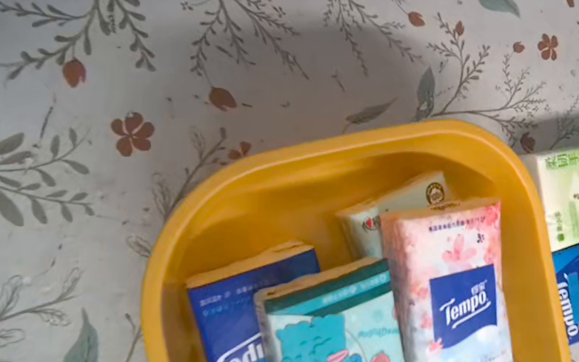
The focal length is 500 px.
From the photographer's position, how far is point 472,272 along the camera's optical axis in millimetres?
200

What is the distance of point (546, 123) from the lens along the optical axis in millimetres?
276

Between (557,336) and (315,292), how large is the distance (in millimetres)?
111

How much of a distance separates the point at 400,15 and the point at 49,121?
0.16m

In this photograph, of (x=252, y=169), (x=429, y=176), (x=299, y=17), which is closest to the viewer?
(x=252, y=169)

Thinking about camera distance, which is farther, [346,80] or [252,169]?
[346,80]

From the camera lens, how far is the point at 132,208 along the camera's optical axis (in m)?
0.24

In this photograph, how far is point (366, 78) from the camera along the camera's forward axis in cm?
25.8

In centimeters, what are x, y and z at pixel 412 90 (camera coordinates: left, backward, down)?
(-6.6, -26.1, -4.6)

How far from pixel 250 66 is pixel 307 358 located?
128mm

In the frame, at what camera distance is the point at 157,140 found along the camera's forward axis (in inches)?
9.46

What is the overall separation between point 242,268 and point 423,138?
8.9 cm

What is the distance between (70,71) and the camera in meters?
0.24

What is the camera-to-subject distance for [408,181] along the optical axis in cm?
23.8

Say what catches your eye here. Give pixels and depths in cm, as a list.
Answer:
- yellow storage box (188, 226): 18.4 cm

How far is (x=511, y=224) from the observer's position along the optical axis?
0.698ft

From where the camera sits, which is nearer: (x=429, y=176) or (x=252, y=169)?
(x=252, y=169)

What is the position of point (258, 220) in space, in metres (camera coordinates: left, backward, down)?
(0.012, -0.243, 0.017)
